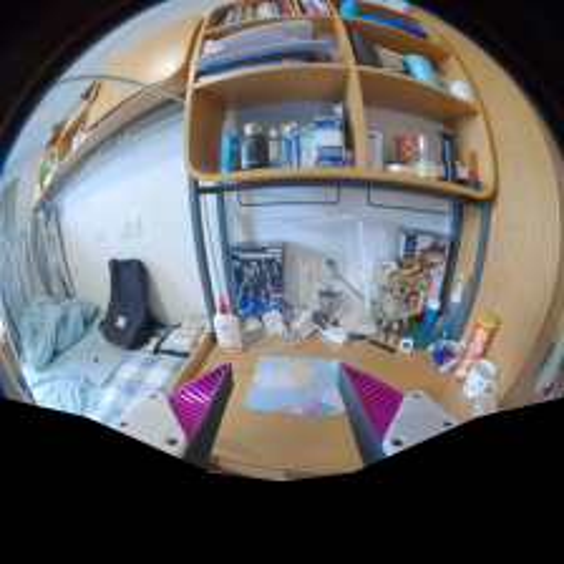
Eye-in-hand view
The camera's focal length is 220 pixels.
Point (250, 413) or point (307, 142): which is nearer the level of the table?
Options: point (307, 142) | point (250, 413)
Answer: point (250, 413)
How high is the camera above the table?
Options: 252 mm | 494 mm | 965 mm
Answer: 494 mm
